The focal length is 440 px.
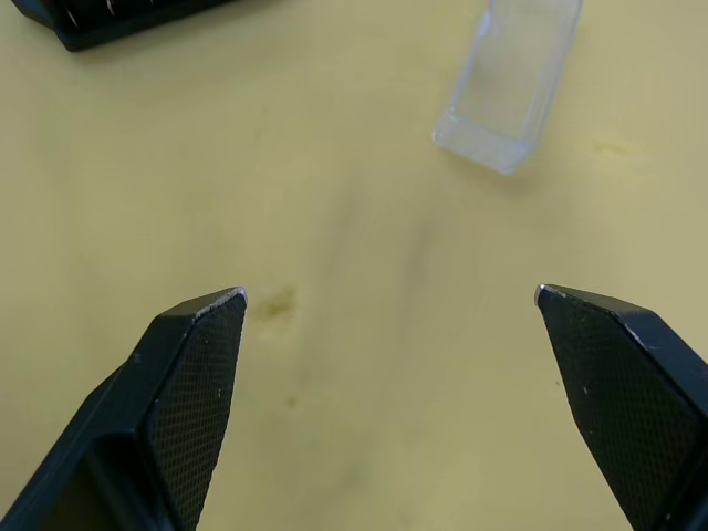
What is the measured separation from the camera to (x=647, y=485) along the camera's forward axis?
2.59 inches

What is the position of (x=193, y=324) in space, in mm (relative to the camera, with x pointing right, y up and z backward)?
(-27, -10, -72)

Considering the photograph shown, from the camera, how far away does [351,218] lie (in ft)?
0.56

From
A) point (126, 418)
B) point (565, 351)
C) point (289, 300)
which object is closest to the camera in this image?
point (126, 418)

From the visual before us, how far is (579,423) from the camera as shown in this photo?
8.6 centimetres

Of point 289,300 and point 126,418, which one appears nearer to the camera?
point 126,418

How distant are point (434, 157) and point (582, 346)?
0.382 feet

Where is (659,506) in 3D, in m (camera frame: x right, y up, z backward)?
(0.045, -0.036, -0.063)

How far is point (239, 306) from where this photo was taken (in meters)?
0.10

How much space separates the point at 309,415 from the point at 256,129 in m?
0.11

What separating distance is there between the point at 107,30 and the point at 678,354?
210 mm

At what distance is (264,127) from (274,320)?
7.9 cm

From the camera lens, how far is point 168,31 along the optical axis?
0.592 feet

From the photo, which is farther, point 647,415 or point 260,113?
point 260,113

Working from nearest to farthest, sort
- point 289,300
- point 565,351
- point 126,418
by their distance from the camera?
point 126,418 → point 565,351 → point 289,300

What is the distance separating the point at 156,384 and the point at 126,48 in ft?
0.56

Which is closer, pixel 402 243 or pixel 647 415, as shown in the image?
pixel 647 415

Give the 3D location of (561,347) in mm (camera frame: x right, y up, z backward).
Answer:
(45, -19, -94)

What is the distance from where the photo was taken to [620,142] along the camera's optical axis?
195 mm

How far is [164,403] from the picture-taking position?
0.198 ft

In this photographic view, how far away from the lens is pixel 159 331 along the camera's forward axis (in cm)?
7.0

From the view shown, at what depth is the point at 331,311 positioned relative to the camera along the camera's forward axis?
16.0cm

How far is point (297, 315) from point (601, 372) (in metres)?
0.10
